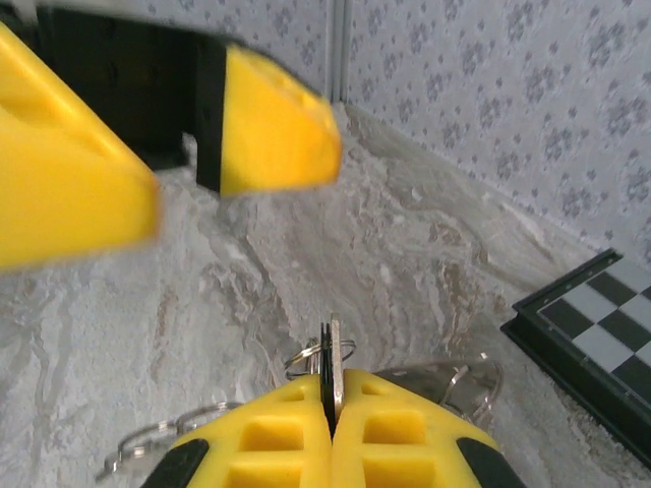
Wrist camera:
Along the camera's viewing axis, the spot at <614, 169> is 0.504m out.
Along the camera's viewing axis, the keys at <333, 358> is 0.081m out.
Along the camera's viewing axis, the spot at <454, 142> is 0.697m out.
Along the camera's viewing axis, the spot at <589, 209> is 0.550m out.
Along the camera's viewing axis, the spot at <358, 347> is 0.421m out.
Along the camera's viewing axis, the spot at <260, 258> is 0.511m out.
